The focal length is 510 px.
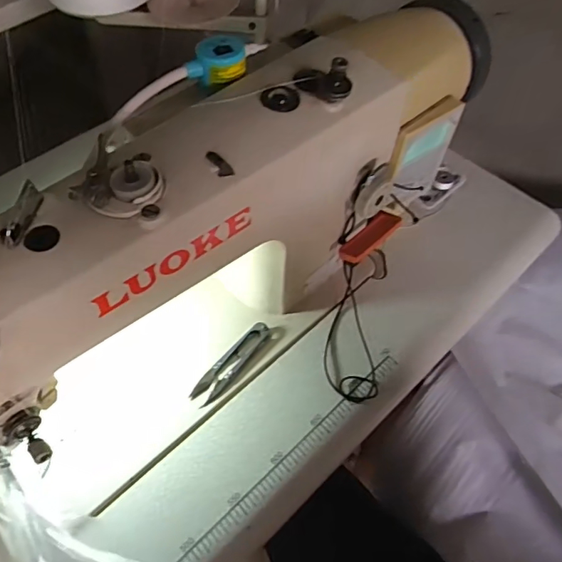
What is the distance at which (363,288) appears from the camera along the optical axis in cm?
55.6

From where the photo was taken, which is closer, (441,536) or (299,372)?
(299,372)

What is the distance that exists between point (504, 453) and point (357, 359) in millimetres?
303

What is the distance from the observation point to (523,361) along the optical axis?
2.477 feet

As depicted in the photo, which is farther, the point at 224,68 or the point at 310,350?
the point at 310,350

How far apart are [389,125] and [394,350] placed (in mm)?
219

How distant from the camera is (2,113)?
6.144ft

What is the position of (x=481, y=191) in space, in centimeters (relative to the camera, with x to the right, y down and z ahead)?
(25.2, -11.3, 66.3)

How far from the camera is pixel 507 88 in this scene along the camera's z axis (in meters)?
0.92

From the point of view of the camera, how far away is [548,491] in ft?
2.11

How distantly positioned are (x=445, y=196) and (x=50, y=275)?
51.0cm

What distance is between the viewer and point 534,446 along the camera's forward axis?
645 mm

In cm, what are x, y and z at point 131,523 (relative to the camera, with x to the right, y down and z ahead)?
(-12.1, 19.6, 40.5)

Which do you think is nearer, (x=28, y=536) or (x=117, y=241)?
(x=117, y=241)

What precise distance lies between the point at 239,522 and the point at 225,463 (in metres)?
0.05

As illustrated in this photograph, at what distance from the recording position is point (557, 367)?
0.77 m

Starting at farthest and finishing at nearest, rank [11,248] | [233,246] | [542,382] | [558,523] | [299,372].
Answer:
[542,382]
[558,523]
[299,372]
[233,246]
[11,248]

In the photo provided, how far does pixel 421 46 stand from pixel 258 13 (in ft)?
1.20

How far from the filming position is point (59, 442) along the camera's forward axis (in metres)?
0.45

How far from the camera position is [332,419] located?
47.7 centimetres

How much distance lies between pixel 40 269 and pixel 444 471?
23.81 inches

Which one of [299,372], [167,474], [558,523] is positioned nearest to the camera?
[167,474]

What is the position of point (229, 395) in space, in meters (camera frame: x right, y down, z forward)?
(-0.049, 0.109, 0.482)
